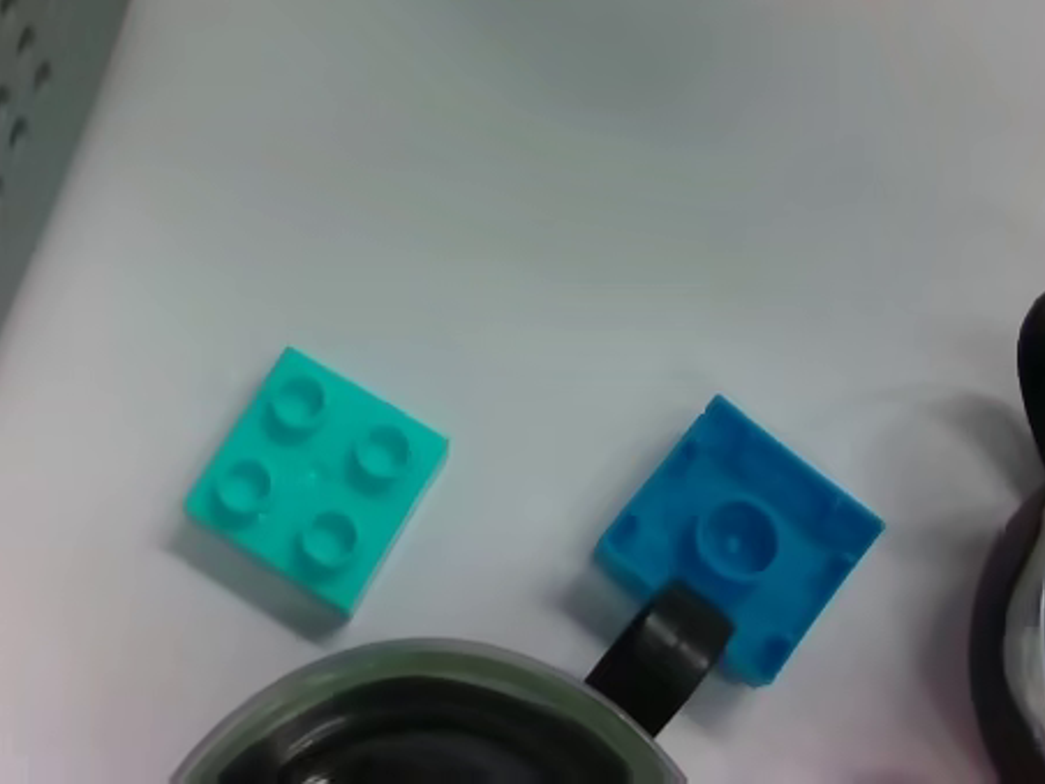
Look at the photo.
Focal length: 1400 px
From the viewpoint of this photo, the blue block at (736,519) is 21.8 cm away.
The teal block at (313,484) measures 3.0 cm across.
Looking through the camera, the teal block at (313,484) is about 22.0 cm away.
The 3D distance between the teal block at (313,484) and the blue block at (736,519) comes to 6.6 cm.
